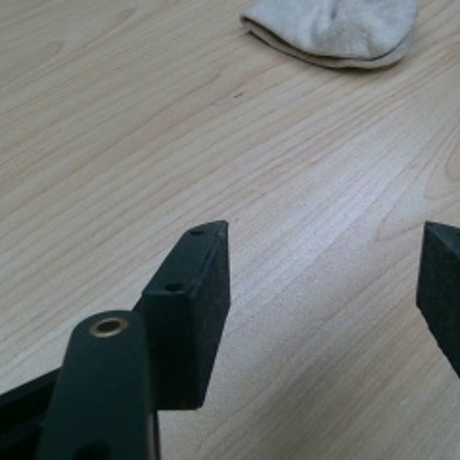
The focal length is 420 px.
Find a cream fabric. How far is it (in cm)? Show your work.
Position in the image: (332, 33)
Endpoints: (257, 34), (411, 34)
Apparent size = 411 - 257 = 154 px
Real size ≈ 8.5 cm
Depth = focal length * real size / apparent size = 420 * 8.5 / 154 = 23.2 cm
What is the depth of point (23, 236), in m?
0.171
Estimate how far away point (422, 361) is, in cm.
13.8
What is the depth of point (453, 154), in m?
0.188
